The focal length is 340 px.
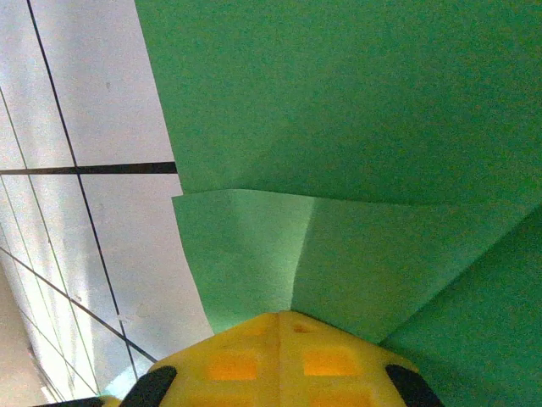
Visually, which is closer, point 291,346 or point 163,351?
point 291,346

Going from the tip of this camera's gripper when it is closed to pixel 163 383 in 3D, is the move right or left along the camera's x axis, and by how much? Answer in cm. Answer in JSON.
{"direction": "left", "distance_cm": 2.1}

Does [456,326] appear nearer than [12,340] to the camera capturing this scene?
Yes

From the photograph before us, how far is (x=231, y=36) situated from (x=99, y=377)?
291mm

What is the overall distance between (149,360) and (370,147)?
0.557 ft

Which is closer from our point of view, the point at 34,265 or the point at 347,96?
the point at 347,96

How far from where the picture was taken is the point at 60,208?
20.8 centimetres

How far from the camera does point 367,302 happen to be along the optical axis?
0.239ft

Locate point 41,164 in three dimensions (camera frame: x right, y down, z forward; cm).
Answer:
(-14.5, -2.7, 20.9)

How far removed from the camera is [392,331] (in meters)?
0.071

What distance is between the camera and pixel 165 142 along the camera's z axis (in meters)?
0.109

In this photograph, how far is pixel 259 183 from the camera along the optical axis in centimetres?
8.5

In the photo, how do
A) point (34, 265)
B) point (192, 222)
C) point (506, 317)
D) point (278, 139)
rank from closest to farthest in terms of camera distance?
point (506, 317) → point (278, 139) → point (192, 222) → point (34, 265)

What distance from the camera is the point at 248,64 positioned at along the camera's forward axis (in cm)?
7.7

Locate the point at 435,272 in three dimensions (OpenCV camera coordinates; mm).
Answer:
(30, 12, 61)

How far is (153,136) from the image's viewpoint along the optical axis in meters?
0.113

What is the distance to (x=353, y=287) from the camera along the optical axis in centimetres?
7.4

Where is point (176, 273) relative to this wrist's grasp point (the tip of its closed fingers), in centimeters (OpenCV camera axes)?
(-3.8, -0.9, 3.6)

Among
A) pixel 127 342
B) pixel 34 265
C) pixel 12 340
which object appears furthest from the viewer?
pixel 12 340

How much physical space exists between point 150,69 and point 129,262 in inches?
3.62

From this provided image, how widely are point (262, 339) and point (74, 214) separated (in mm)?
164

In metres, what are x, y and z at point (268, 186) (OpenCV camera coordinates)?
(0.000, -0.005, 0.083)

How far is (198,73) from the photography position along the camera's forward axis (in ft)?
0.291

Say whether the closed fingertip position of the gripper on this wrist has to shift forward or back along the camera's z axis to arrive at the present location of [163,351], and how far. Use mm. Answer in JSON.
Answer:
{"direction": "forward", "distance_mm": 68}

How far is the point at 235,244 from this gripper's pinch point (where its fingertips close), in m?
0.027

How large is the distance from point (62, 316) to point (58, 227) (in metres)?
0.122
